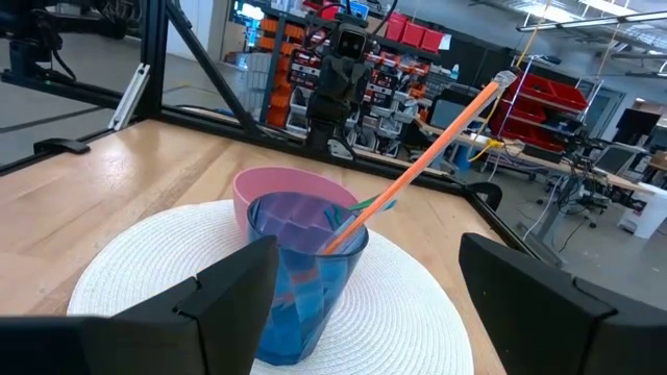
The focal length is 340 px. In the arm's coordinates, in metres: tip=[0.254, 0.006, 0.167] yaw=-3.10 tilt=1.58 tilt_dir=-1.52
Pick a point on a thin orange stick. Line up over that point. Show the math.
Thin orange stick: pixel (503, 79)
Spot straight below the gripper: below the image
Gap right in the image: about 0.096 m
Gap up in the image: about 0.157 m
Image right, in the arm's axes = (cos(yaw), sin(yaw)) = (cos(-3.10), sin(-3.10)) = (-0.999, -0.042)
Image up, in the arm's axes = (-sin(yaw), cos(yaw)) = (0.042, -0.999)
Move = gap right * image right + gap up * image up = 0.096 * (-0.999, -0.042) + 0.157 * (0.042, -0.999) = (-0.089, -0.161) m
Goal = tip + move = (0.254, 0.006) + (-0.089, -0.161) = (0.165, -0.155) m
Distance to move = sqrt((-0.089)^2 + (-0.161)^2) = 0.184 m
Lined up already (within 0.02 m)? 0.184 >= 0.02, so no
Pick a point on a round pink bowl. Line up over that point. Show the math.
Round pink bowl: pixel (257, 181)
Spot straight below the gripper: below the image
Gap right in the image: about -0.085 m
Gap up in the image: about 0.304 m
Image right, in the arm's axes = (cos(yaw), sin(yaw)) = (cos(-3.10), sin(-3.10)) = (-0.999, -0.042)
Image up, in the arm's axes = (-sin(yaw), cos(yaw)) = (0.042, -0.999)
Move = gap right * image right + gap up * image up = -0.085 * (-0.999, -0.042) + 0.304 * (0.042, -0.999) = (0.098, -0.300) m
Goal = tip + move = (0.254, 0.006) + (0.098, -0.300) = (0.352, -0.294) m
Distance to move = sqrt(0.098^2 + (-0.300)^2) = 0.316 m
Lined up already (within 0.02 m)? 0.316 >= 0.02, so no
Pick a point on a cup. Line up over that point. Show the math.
Cup: pixel (297, 217)
Spot straight below the gripper: below the image
Gap right in the image: about -0.025 m
Gap up in the image: about 0.163 m
Image right, in the arm's axes = (cos(yaw), sin(yaw)) = (cos(-3.10), sin(-3.10)) = (-0.999, -0.042)
Image up, in the arm's axes = (-sin(yaw), cos(yaw)) = (0.042, -0.999)
Move = gap right * image right + gap up * image up = -0.025 * (-0.999, -0.042) + 0.163 * (0.042, -0.999) = (0.032, -0.162) m
Goal = tip + move = (0.254, 0.006) + (0.032, -0.162) = (0.286, -0.156) m
Distance to move = sqrt(0.032^2 + (-0.162)^2) = 0.165 m
Lined up already (within 0.02 m)? 0.165 >= 0.02, so no
